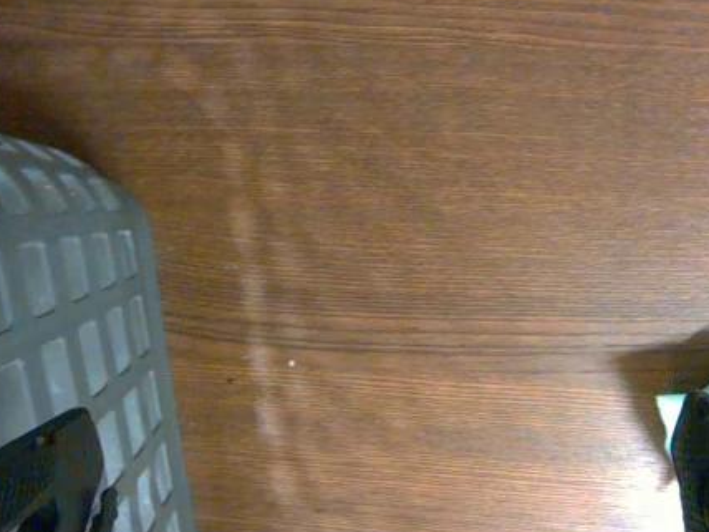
Input: The grey perforated basket at (2, 317) sideways from the fingers: how far?
a) 11.0 cm right
b) 11.0 cm left
Output: b) 11.0 cm left
Input: Please estimate how far the grey perforated basket at (2, 317) lies ahead of the gripper tips along its pointing axis.
a) 6.2 cm
b) 3.1 cm
Output: a) 6.2 cm
